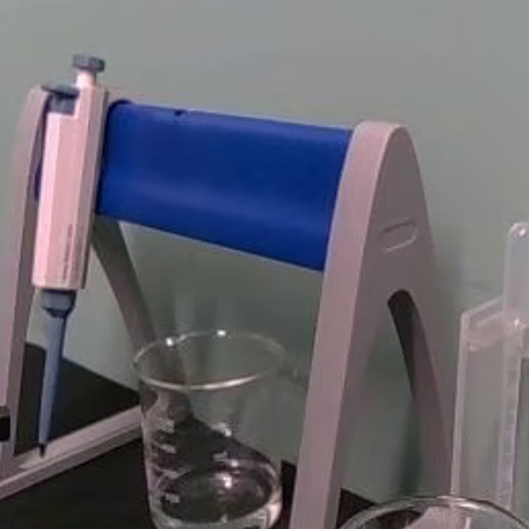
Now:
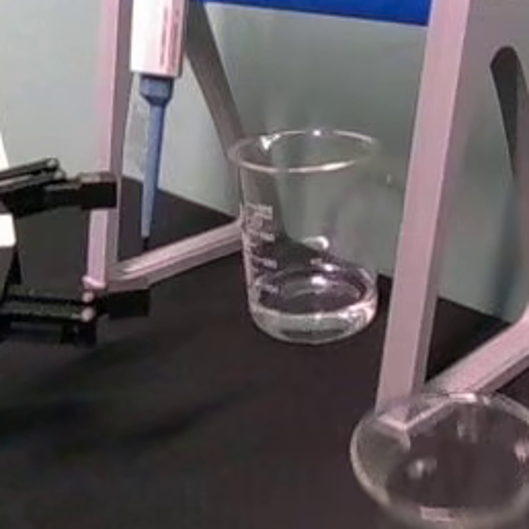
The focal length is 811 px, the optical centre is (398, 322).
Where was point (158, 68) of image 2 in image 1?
[61, 282]
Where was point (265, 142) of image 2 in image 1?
[171, 342]
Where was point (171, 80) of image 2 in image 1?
[73, 293]
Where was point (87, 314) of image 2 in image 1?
out of view
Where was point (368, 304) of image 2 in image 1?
[272, 502]
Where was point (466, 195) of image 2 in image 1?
[369, 396]
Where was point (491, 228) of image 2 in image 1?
[393, 429]
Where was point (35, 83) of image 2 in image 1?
out of view
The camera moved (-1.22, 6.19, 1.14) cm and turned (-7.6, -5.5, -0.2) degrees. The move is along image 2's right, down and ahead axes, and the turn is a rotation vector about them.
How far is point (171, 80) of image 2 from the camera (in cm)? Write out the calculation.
Same point in image 1: (73, 293)
Lens distortion: small
With the camera's turn undone = (73, 293) rotated by (7.6, 5.5, 0.2) degrees = (157, 186)
Parallax in y = 186 - 80 = 106 px
Pixels from centre = 186 - 322 = -136 px
Depth = (focal length × move down - pixels from centre × move ahead) / parallax = (811 × 6.19 - (-136) × 1.14) / 106 = (5020.09 - (-155.04)) / 106 = 5175.13 / 106 = 48.8 cm
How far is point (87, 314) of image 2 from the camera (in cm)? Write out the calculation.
Same point in image 1: out of view, so can't triangulate
Depth ≈ 33.6 cm
